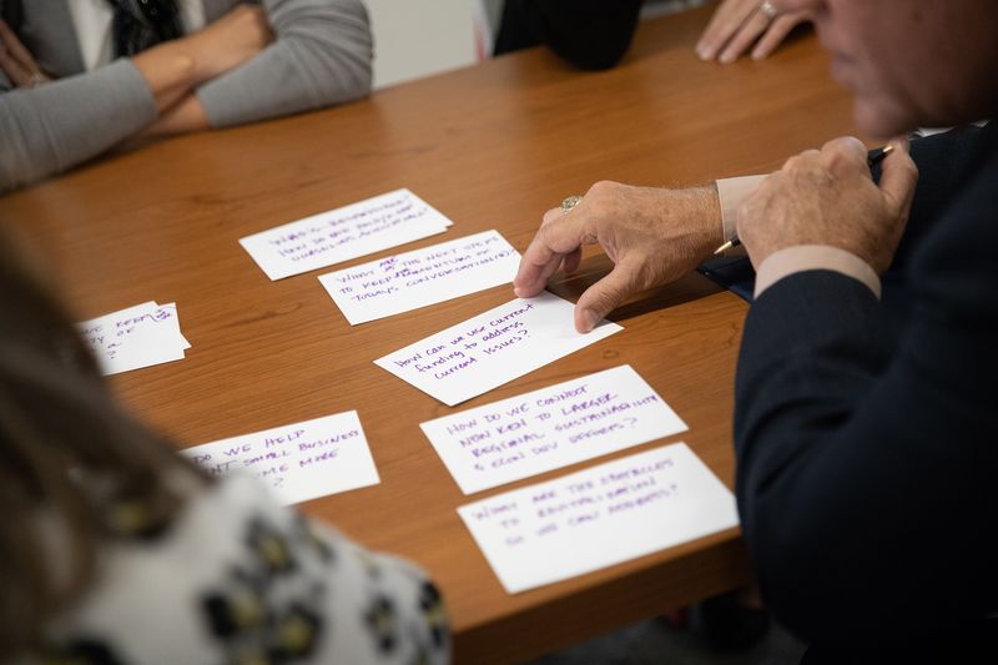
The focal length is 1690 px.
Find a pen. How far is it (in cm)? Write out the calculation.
Position in the image: (870, 160)
Opposite edges: (714, 253), (893, 146)
Span in the image = √((893 - 714)² + (253 - 146)²) = 209 px
Actual span ≈ 14.0 cm
Depth = focal length × actual span / span in the image = 1690 × 14.0 / 209 = 113.2 cm
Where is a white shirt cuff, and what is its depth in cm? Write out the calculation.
Position in the image: (815, 263)
Opposite edges: (761, 265), (875, 271)
Span in the image = √((875 - 761)² + (271 - 265)²) = 114 px
Actual span ≈ 6.7 cm
Depth = focal length × actual span / span in the image = 1690 × 6.7 / 114 = 99.3 cm
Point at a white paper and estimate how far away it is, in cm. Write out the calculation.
Position in the image: (600, 518)
Opposite edges: (478, 545), (725, 488)
Span in the image = √((725 - 478)² + (545 - 488)²) = 253 px
Actual span ≈ 14.2 cm
Depth = focal length × actual span / span in the image = 1690 × 14.2 / 253 = 94.9 cm
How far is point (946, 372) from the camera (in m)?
0.836
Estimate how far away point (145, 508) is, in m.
0.759
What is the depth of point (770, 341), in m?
0.951
